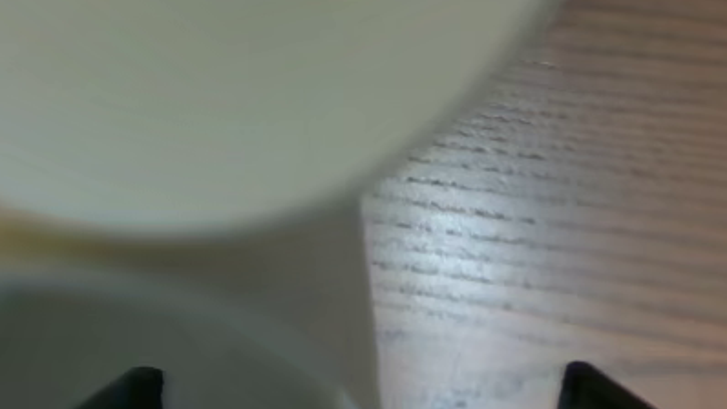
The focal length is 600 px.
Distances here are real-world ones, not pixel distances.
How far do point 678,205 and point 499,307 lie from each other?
53 mm

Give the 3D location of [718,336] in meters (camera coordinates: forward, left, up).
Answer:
(0.169, -0.100, -0.037)

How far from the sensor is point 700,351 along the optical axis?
17.2 centimetres

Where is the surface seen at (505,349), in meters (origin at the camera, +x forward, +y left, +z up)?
(0.177, -0.041, -0.043)

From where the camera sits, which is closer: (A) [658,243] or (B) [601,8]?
(B) [601,8]

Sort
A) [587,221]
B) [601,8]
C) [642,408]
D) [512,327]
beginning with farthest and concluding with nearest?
[512,327]
[587,221]
[601,8]
[642,408]

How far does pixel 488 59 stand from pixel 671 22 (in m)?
0.037

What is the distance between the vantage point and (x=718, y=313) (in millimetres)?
164

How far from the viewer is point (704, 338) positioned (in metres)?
0.170

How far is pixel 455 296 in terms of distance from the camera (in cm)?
16.6

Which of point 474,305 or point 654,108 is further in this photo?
point 474,305

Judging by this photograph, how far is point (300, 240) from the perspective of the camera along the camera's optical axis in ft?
0.519

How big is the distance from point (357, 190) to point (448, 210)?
24 millimetres

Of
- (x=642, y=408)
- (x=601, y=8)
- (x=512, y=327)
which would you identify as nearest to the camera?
(x=642, y=408)

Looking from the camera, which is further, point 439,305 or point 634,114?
point 439,305

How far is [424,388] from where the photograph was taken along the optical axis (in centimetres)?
18.8

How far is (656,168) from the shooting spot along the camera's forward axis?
0.140 meters

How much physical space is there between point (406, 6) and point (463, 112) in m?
0.028

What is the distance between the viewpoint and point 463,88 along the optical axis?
132 millimetres

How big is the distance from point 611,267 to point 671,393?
0.056 meters

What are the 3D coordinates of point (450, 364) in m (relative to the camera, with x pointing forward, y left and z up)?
(0.182, -0.026, -0.048)

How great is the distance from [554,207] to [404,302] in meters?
0.049

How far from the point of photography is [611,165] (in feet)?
0.462
